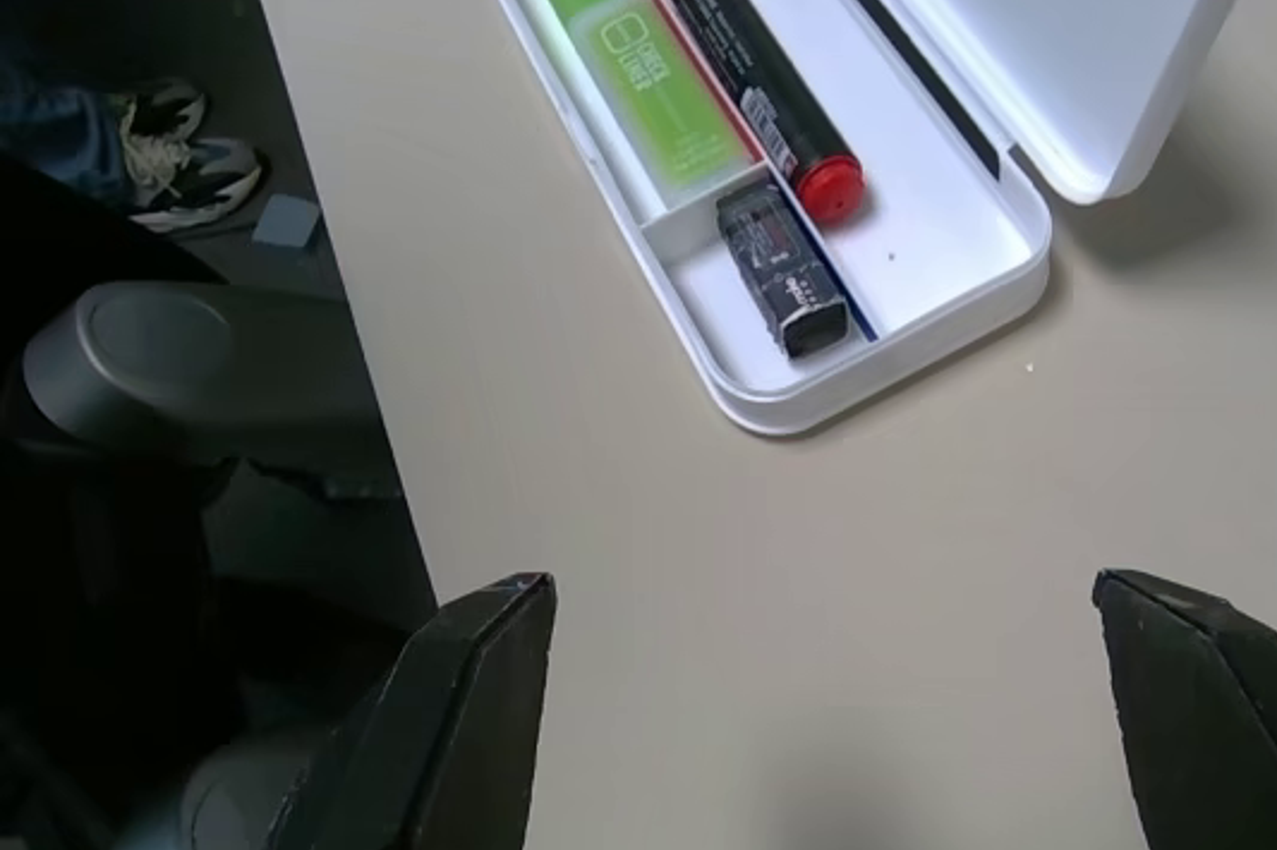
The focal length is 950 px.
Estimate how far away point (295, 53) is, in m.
0.295
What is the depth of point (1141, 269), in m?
0.218
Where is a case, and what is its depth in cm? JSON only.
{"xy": [954, 85], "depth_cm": 23.0}
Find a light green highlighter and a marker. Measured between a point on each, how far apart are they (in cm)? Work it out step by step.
Light green highlighter: pixel (674, 120), depth ≈ 23.9 cm
Marker: pixel (806, 147), depth ≈ 22.5 cm
Difference across the image ≈ 3.5 cm
Depth difference = 23.9 − 22.5 = 1.4 cm
Distance = √(difference across the image² + depth difference²) = √(3.5² + 1.4²) = 3.8 cm
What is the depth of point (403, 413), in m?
0.242
